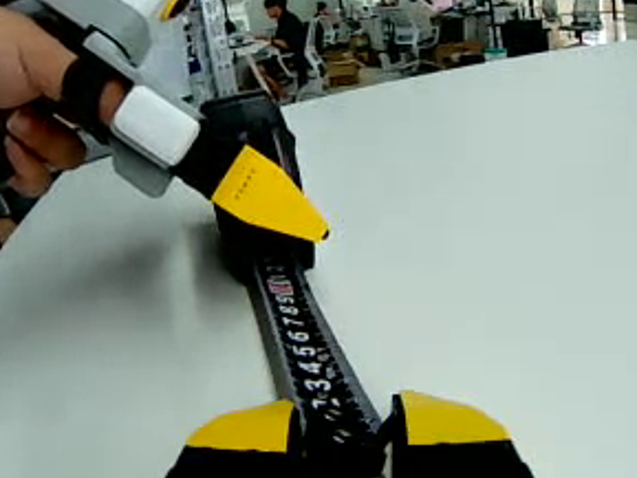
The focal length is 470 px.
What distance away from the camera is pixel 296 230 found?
19.3cm

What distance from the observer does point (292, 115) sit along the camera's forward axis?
0.589 m

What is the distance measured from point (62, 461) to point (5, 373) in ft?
0.260

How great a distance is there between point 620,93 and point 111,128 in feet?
1.622

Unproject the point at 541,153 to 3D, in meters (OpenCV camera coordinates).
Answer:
(0.160, -0.059, 0.304)

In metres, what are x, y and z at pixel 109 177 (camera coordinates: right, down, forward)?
(-0.236, -0.063, 0.485)

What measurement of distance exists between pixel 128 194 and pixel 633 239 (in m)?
0.397

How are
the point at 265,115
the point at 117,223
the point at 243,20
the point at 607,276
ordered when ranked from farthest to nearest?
1. the point at 243,20
2. the point at 117,223
3. the point at 265,115
4. the point at 607,276

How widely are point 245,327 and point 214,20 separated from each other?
0.981 meters

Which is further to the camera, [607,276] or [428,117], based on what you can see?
[428,117]

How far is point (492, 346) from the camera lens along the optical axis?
0.153 meters

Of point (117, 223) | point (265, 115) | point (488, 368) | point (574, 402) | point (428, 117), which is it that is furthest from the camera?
point (428, 117)

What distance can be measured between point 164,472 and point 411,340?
0.098m

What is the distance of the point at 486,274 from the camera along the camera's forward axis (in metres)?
0.192

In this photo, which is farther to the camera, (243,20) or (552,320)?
(243,20)

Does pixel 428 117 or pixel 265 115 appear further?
pixel 428 117

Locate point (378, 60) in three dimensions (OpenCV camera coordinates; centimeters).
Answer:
(66.4, -201.4, 497.5)

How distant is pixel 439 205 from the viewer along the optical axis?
0.866 ft

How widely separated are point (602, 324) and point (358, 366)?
90mm

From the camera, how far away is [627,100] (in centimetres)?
38.7

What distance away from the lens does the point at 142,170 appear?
0.188 meters

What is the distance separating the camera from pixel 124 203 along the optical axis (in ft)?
1.269

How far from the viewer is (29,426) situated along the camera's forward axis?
150 mm
